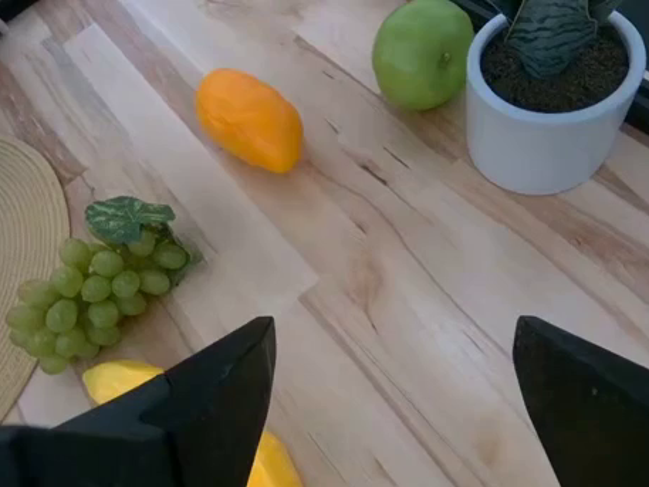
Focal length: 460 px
<question>If the robot turned its wrist camera as little as possible so that the green apple just slipped out of view, would it turn right or left?</question>
<answer>left</answer>
<question>Using pixel coordinates with the origin at the top-left corner, does the green apple have a larger x value than the orange-yellow fruit @ (250,119)?</question>
<answer>yes</answer>
<question>If a horizontal line sweeps up the photo from its bottom edge, which would it touch first, the green apple or the orange-yellow fruit @ (250,119)?</question>
<answer>the orange-yellow fruit</answer>
<question>If fog creeps into the image from the top edge, which of the green apple or the orange-yellow fruit @ (250,119) is swallowed first?</question>
<answer>the green apple</answer>
